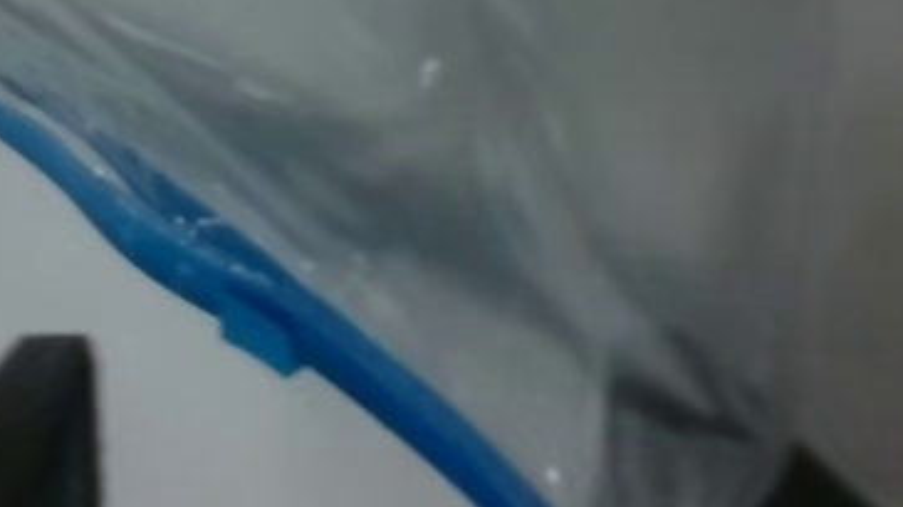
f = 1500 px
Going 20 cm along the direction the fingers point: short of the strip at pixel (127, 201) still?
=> No
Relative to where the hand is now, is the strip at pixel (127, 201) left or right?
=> Left
